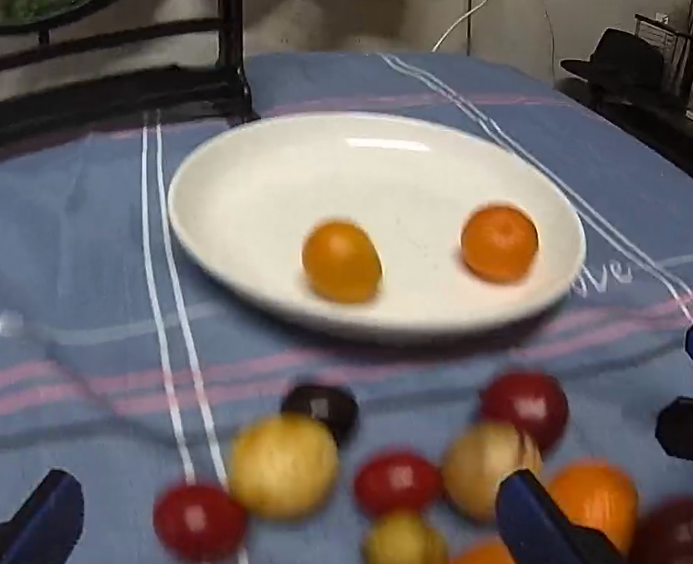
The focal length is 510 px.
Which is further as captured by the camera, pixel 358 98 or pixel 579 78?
pixel 579 78

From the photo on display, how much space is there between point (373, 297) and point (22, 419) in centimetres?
18.4

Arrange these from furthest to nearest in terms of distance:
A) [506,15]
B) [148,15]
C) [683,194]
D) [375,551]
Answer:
[506,15] > [148,15] > [683,194] > [375,551]

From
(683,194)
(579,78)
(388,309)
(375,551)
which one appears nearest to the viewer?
(375,551)

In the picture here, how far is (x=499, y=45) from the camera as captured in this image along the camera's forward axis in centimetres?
121.0

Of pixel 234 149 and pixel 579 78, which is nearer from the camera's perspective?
pixel 234 149

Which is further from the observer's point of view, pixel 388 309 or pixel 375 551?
pixel 388 309

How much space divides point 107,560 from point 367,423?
119 millimetres

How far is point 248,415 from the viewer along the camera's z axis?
209mm

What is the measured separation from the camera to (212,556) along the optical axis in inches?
5.81

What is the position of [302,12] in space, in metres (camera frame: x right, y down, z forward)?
(-0.083, -0.605, 1.037)

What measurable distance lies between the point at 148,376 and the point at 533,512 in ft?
0.597

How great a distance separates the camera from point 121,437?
0.187m

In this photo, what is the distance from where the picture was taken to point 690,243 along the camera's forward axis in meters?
0.348

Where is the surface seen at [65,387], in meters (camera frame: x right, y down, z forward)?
(-0.124, 0.045, 0.200)

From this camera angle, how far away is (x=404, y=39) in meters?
1.141

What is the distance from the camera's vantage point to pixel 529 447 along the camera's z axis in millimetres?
165

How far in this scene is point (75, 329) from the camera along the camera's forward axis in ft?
0.790

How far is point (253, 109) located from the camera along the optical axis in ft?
1.565

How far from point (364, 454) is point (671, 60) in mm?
1542

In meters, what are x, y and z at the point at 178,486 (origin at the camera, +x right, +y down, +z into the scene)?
(-0.055, 0.068, 0.155)

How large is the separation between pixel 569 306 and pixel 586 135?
0.303 metres

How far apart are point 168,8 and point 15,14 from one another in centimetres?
69.7
